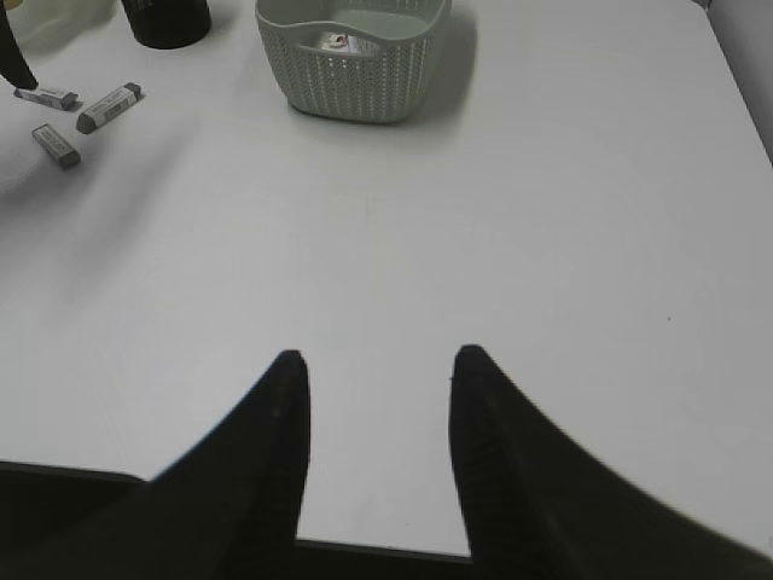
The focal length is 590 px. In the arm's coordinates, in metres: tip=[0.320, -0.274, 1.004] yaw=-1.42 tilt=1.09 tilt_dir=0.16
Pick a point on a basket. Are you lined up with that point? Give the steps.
Basket: at (352, 62)
Going straight down, the gripper lands: below the image
Error right in the image ≈ -0.020 m
Error up in the image ≈ 0.350 m
Image right, in the arm's axes = (cos(yaw), sin(yaw)) = (cos(-1.42), sin(-1.42)) = (0.150, -0.989)
Image up, in the arm's axes = (-sin(yaw), cos(yaw)) = (0.989, 0.150)
Move = error right × image right + error up × image up = -0.020 × (0.150, -0.989) + 0.350 × (0.989, 0.150) = (0.343, 0.072) m
New position = tip + move = (0.320, -0.274) + (0.343, 0.072) = (0.663, -0.202) m
Length of the move = √(0.343² + 0.072²) = 0.350 m
Lined up (within 0.02 m)? 0.350 ≥ 0.02, so no
